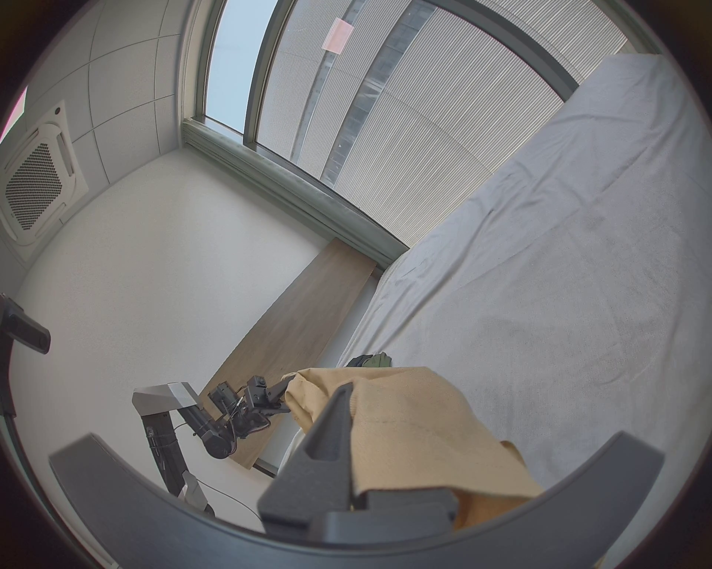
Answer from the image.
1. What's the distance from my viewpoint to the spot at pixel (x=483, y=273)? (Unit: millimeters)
414 millimeters
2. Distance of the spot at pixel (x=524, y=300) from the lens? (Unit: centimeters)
26.3 centimeters
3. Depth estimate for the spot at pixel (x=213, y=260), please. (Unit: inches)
41.2 inches
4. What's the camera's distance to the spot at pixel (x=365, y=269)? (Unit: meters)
1.404 meters
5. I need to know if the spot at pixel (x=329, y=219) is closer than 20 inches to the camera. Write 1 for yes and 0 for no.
0
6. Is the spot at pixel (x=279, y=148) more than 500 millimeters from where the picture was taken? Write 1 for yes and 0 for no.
1
